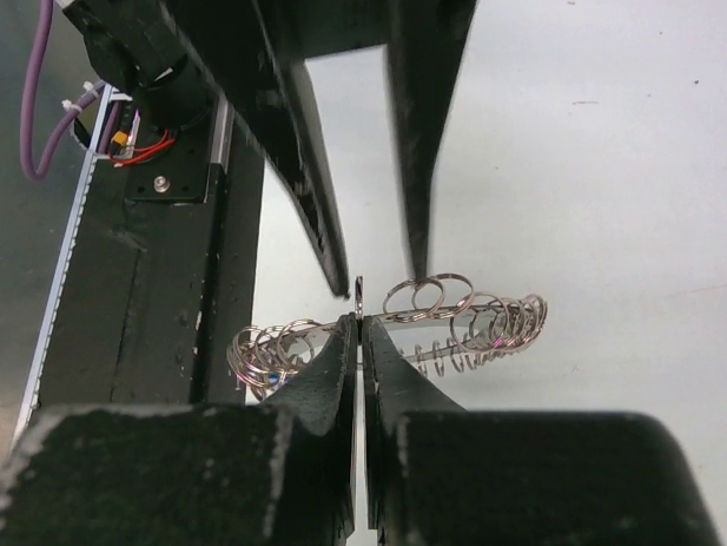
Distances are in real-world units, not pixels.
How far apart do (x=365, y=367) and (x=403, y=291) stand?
0.279 meters

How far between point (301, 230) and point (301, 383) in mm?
319

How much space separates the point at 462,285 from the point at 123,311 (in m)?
0.277

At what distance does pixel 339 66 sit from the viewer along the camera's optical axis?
470 millimetres

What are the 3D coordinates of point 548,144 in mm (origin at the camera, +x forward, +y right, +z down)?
(435, 176, -122)

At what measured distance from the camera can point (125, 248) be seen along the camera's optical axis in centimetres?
39.0

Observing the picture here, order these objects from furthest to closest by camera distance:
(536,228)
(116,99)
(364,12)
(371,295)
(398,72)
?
(116,99) > (536,228) > (371,295) > (364,12) > (398,72)

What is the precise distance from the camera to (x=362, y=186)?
0.417 m

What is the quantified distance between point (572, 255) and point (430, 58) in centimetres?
33.3

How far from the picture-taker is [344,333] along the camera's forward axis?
12.3cm

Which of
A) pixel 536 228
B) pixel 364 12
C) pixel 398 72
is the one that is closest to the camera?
pixel 398 72

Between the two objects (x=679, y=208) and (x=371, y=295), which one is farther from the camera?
(x=679, y=208)

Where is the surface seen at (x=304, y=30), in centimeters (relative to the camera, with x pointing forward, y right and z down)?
(13.6, -1.7, -7.2)

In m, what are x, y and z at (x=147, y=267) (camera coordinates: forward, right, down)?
(0.384, -0.180, -0.005)

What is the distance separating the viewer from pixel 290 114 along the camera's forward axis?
11.3 cm

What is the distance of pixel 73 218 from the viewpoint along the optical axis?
40.3 centimetres

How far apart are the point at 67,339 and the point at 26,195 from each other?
15.4cm

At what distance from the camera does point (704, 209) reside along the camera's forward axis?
0.409 m

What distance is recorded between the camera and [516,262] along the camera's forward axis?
1.282 ft

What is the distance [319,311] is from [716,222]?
1.180 feet

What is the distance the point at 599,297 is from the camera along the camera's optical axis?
14.93 inches

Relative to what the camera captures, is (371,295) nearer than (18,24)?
Yes

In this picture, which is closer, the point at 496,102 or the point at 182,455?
the point at 182,455
